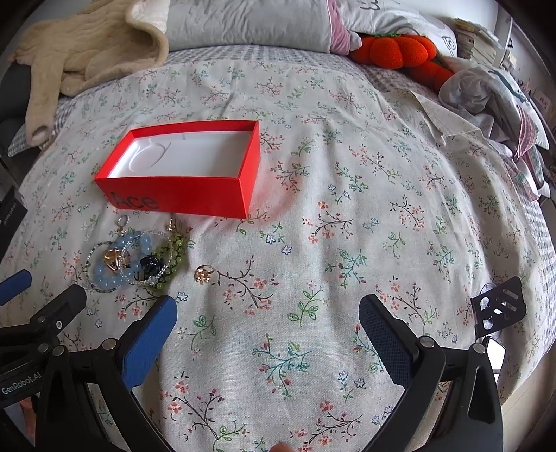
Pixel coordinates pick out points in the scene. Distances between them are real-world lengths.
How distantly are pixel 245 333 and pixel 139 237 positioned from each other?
0.508 ft

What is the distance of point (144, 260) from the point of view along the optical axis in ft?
0.599

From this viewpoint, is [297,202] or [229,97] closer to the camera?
[297,202]

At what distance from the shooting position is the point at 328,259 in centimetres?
20.4

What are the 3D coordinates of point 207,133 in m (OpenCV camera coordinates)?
(-0.081, -0.108, 0.225)

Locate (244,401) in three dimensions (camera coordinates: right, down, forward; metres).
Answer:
(-0.025, 0.134, 0.124)

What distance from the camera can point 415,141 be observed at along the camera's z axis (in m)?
0.330

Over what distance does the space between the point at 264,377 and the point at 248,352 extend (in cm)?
2.4

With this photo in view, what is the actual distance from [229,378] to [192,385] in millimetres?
32

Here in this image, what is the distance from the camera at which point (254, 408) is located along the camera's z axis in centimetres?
12.2

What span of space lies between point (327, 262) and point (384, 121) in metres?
0.350

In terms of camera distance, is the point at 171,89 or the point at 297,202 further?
the point at 171,89

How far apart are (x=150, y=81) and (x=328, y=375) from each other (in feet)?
2.077

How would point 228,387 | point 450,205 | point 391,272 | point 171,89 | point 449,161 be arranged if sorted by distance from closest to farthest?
1. point 228,387
2. point 391,272
3. point 450,205
4. point 449,161
5. point 171,89

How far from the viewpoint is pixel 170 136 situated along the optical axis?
0.230 m

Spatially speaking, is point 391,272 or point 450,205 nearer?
point 391,272

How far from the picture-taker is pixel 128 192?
0.627 ft

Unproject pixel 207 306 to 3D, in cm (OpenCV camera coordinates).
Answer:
(-6.0, 6.8, 16.8)

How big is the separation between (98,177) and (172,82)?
0.345 meters

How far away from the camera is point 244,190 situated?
0.624 ft

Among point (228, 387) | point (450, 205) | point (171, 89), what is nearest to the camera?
point (228, 387)

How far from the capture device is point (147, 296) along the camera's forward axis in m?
0.171

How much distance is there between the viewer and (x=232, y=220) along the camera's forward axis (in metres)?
0.215
